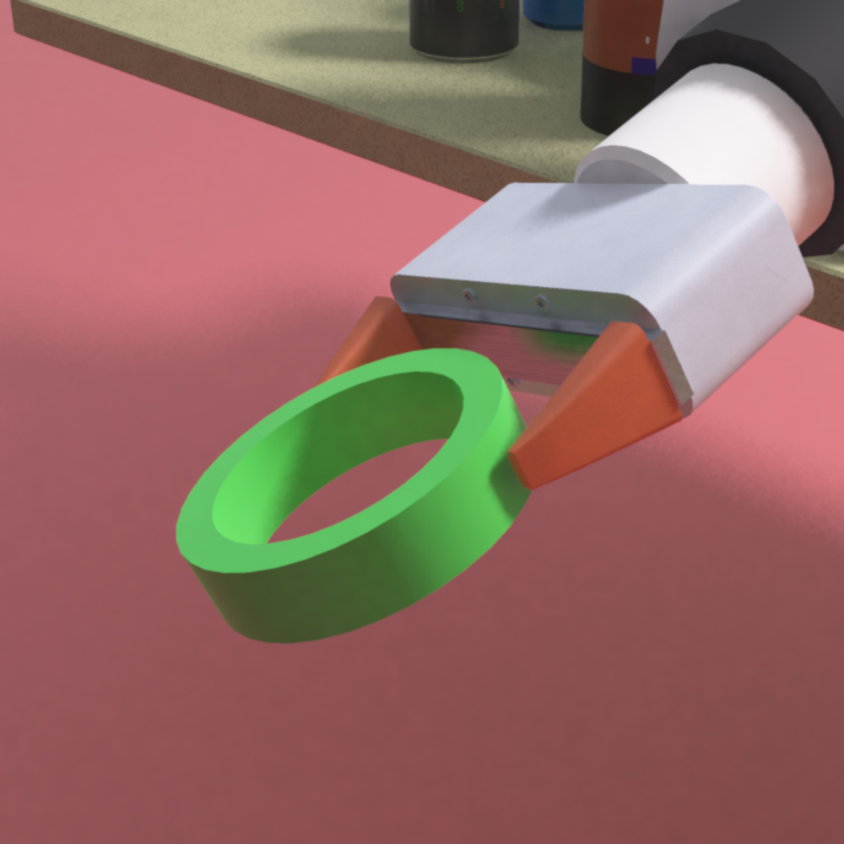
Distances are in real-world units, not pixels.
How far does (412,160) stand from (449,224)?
165.8 cm

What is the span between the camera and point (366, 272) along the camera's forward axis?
8.210 ft

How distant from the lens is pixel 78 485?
6.448 feet

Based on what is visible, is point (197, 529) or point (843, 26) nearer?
point (197, 529)

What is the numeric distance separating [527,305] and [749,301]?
63 mm

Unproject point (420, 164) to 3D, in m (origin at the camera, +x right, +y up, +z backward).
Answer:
(-0.001, 0.153, -1.008)

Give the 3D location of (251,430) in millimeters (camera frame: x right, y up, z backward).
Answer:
(-50, -2, -497)

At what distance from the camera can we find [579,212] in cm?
50.1

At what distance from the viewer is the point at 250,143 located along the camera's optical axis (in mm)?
3011

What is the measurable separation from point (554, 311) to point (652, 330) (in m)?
0.040

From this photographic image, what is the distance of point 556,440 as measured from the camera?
0.430 m

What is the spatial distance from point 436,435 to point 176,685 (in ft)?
3.906

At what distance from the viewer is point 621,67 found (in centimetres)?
96.6

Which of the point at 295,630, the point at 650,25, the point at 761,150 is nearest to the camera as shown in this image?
the point at 295,630

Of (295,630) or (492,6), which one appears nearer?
(295,630)

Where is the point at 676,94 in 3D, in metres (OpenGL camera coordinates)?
(0.077, 0.099, -0.513)

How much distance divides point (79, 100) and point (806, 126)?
288.3 cm

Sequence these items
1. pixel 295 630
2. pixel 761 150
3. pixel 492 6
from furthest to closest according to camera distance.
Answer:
1. pixel 492 6
2. pixel 761 150
3. pixel 295 630

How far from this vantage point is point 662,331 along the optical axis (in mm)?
436

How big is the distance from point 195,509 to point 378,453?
0.061m

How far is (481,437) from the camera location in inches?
16.85

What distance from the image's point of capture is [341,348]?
521 millimetres

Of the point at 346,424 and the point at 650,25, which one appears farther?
the point at 650,25
